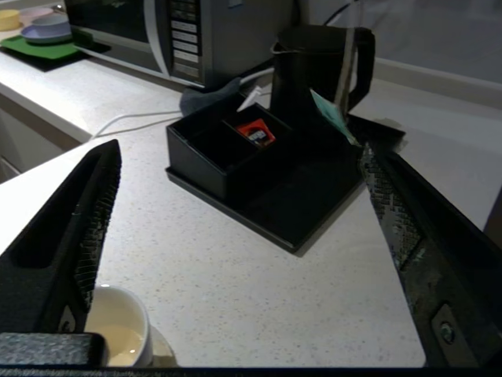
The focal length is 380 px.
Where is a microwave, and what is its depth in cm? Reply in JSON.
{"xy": [183, 18], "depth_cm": 70.1}
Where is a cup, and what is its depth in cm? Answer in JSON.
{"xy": [119, 316], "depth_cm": 30.7}
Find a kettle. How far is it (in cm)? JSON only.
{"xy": [310, 47], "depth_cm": 52.4}
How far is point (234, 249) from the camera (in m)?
0.472
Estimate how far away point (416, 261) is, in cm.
9.6
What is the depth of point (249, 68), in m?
0.838
